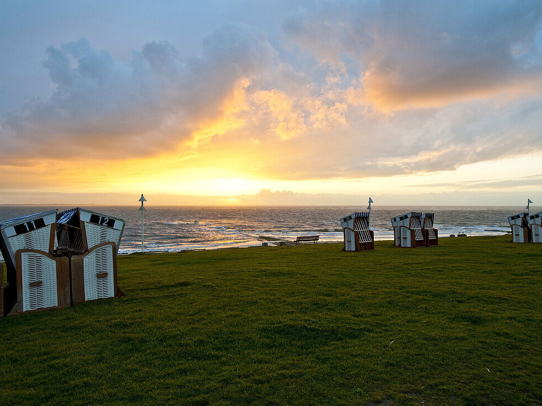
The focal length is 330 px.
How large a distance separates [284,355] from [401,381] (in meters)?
1.70

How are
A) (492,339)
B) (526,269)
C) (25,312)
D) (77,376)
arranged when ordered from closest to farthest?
(77,376)
(492,339)
(25,312)
(526,269)

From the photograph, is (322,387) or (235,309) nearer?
(322,387)

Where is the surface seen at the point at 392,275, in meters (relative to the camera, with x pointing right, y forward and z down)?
(4.02, 10.75, 2.40)

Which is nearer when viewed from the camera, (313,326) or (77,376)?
(77,376)

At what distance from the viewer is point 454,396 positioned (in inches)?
154

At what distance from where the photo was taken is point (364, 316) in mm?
6653

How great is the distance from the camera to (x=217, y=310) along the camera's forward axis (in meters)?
7.34

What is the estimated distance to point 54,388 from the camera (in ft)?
13.9

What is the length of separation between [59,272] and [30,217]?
1380 mm

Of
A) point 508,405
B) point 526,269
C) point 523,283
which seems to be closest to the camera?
point 508,405

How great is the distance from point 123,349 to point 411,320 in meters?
5.25

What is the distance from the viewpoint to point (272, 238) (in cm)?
4447

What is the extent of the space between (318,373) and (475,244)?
1962cm

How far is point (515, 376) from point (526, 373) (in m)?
0.20

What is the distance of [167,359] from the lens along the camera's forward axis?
4993 millimetres

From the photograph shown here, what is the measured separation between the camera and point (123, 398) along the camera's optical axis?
397 cm

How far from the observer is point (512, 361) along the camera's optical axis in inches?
184

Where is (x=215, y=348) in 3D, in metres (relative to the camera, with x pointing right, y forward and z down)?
(-0.90, 5.33, 2.36)

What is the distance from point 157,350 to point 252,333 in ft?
5.22

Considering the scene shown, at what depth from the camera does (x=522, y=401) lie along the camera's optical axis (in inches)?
149

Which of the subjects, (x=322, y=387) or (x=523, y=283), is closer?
(x=322, y=387)

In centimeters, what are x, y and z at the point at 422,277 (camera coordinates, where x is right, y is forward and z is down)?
(483, 1036, 237)
